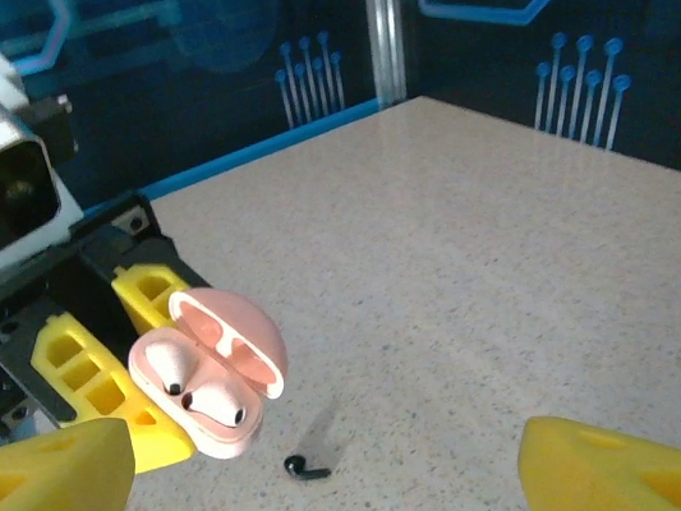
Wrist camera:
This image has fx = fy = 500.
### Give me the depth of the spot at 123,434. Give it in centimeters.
8.9 cm

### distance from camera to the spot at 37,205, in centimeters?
15.9 cm

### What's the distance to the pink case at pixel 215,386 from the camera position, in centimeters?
14.9 cm

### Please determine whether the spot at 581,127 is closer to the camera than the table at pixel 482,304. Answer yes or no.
no

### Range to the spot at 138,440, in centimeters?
15.1 cm

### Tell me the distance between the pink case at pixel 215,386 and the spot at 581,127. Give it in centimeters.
66.8 cm

